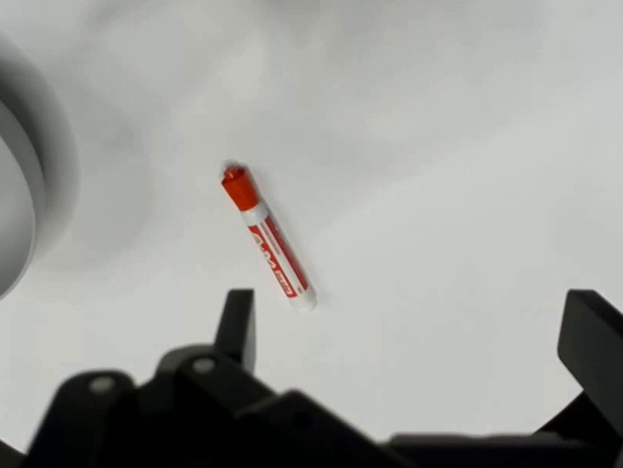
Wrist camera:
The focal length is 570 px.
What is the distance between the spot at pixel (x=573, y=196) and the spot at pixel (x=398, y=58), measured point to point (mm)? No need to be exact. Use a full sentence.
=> From the spot at pixel (x=573, y=196) to the spot at pixel (x=398, y=58) it is 159 millimetres.
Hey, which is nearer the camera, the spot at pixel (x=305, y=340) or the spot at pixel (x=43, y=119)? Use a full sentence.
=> Between the spot at pixel (x=305, y=340) and the spot at pixel (x=43, y=119), the lens is nearest to the spot at pixel (x=43, y=119).
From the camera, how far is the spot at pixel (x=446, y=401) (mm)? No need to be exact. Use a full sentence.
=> As far as I can tell, the spot at pixel (x=446, y=401) is 493 millimetres from the camera.
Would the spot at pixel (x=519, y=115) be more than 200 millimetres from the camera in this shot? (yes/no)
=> Yes
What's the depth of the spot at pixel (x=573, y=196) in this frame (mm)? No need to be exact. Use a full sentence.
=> The distance between the lens and the spot at pixel (x=573, y=196) is 398 millimetres.
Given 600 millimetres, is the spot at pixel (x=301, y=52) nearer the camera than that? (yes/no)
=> Yes
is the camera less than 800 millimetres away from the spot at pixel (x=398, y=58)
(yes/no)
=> Yes
